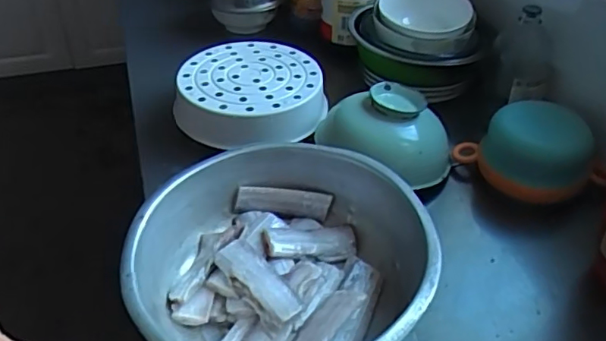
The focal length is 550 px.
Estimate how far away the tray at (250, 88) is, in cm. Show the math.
Opposite edges: (173, 105), (328, 104)
Physical size ≈ 21.6 cm
Apparent size = √((328 − 173)² + (105 − 104)²) = 155 px
Distance = focal length × physical size ÷ apparent size = 550 × 21.6 ÷ 155 = 76.6 cm
